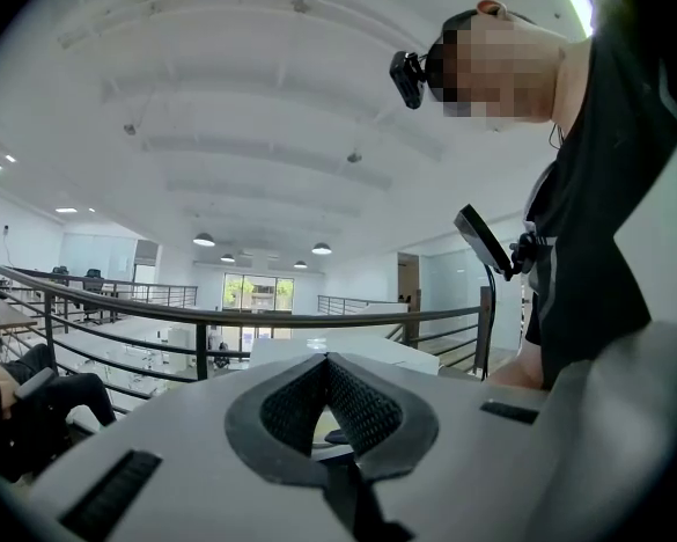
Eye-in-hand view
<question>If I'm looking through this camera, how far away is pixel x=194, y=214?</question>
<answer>3342 mm</answer>
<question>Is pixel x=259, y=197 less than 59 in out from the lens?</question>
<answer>no</answer>
